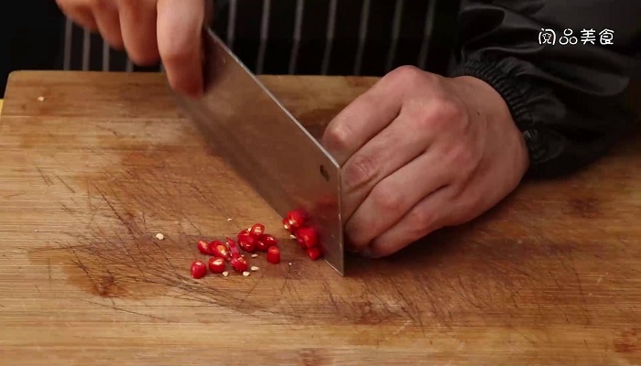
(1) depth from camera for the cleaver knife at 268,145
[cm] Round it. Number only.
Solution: 79
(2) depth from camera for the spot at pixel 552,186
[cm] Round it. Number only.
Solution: 84
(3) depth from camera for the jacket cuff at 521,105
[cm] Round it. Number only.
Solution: 82
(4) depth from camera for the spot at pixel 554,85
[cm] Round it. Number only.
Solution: 83
